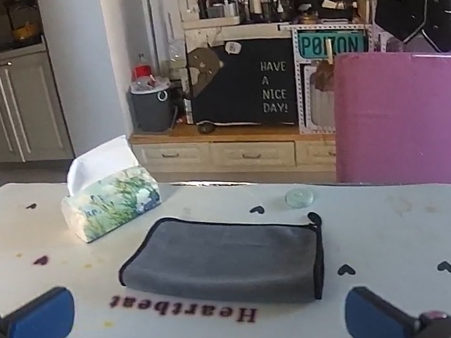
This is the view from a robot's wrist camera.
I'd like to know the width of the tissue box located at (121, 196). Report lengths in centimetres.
Just about 9.4 centimetres.

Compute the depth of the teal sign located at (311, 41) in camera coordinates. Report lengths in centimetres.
About 198.6 centimetres.

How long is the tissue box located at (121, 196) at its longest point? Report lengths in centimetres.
18.8 centimetres, roughly.

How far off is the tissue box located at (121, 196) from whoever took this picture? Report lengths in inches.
Somewhere near 30.1 inches.

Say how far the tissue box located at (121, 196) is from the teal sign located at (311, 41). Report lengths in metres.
Straight line: 1.575 metres.

